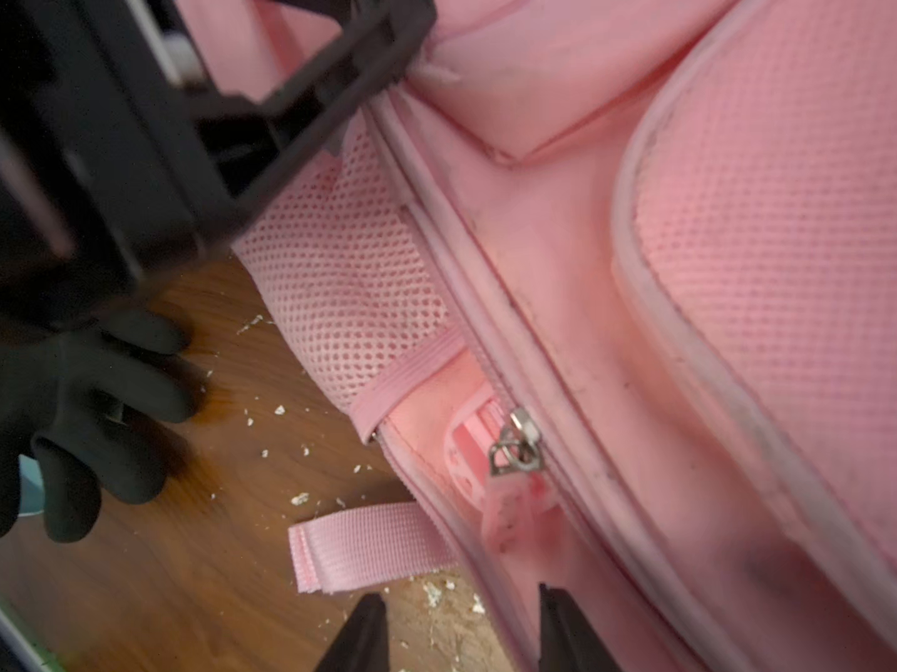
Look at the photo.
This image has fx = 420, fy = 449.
Suppose you drive the end effector forward by 5.2 inches. Would you still come up short of the black glove at pixel (57, 416)? Return a boolean. False
